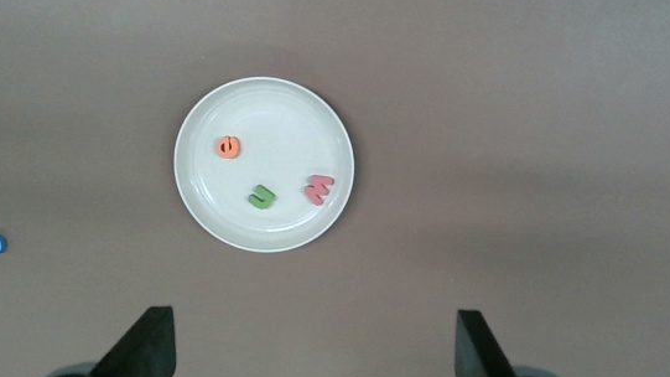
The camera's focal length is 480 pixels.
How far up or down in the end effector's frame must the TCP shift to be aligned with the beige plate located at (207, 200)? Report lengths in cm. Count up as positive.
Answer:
-4.8
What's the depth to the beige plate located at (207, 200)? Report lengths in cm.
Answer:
55.3
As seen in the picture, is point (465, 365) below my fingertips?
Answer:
Yes.
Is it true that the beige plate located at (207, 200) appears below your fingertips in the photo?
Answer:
No.
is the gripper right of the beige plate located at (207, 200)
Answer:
Yes.
